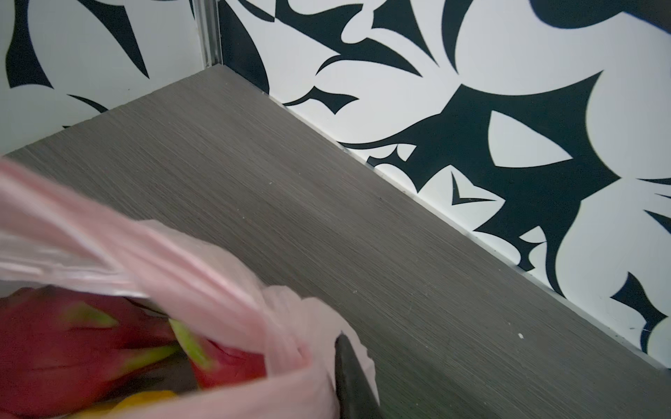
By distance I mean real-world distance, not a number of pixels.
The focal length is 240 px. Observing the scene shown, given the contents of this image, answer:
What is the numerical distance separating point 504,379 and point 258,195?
1.372ft

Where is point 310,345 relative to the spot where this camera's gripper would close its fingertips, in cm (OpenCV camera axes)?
(-0.3, 0.0, 0.1)

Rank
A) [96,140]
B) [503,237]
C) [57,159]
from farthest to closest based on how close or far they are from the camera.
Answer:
1. [503,237]
2. [96,140]
3. [57,159]

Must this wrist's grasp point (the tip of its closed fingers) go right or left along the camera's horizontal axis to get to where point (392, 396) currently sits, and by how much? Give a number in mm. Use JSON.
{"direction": "right", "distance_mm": 85}

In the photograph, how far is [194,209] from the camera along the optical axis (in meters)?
0.330

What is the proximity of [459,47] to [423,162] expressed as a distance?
17.0 centimetres

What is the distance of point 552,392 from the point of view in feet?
1.045

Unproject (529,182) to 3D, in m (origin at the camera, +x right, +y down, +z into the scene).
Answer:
(0.323, -0.042, 0.360)

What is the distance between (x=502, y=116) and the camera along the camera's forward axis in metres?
0.331

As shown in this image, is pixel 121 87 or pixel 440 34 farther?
pixel 121 87

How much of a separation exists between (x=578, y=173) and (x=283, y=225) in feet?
1.371

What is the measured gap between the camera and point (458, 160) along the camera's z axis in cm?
39.7

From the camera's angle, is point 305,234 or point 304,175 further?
point 304,175

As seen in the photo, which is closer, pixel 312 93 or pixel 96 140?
pixel 96 140

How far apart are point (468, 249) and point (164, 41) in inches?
26.61

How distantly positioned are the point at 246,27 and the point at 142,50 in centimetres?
19.4

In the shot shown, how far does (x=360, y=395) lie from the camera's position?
0.205 ft

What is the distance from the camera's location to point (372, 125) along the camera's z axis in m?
0.443

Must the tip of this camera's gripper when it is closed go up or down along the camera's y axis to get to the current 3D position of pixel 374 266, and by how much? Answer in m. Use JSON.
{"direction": "down", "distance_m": 0.027}

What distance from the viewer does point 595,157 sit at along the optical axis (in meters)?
0.305

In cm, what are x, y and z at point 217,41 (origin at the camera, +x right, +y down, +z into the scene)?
(-22.3, -34.8, 51.1)

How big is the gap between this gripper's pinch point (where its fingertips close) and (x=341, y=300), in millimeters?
229

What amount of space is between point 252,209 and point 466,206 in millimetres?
380

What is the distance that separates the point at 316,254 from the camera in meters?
0.339

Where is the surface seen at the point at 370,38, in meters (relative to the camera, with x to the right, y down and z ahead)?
(0.078, -0.251, 0.362)

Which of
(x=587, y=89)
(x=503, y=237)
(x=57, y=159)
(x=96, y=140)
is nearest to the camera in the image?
(x=587, y=89)

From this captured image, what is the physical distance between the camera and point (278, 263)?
0.319 m
